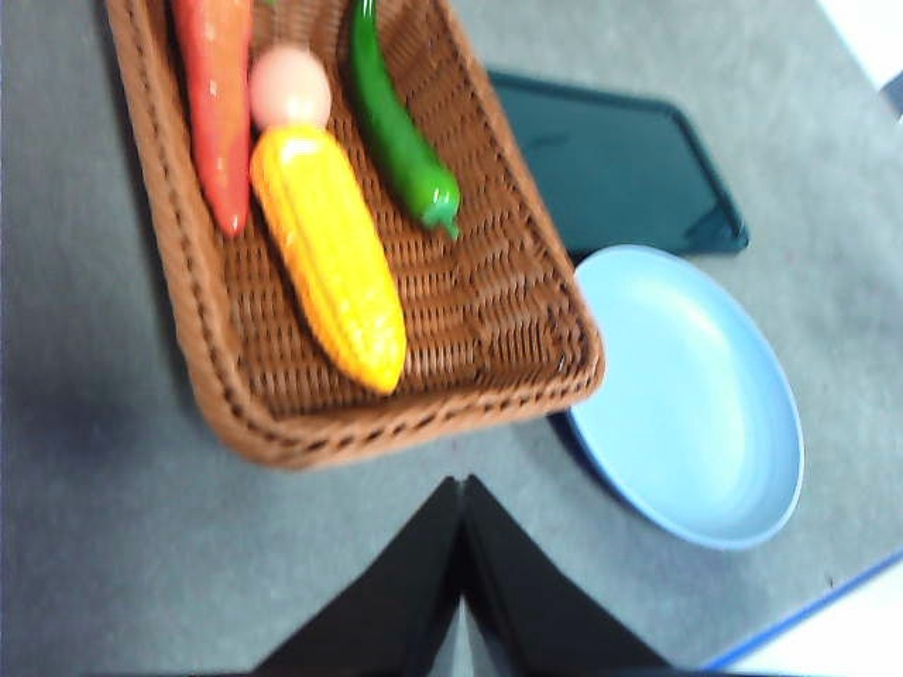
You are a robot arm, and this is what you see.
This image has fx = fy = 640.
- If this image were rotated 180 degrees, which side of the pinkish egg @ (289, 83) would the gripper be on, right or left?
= left
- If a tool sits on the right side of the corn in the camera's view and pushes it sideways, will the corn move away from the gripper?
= yes
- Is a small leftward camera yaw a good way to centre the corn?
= yes
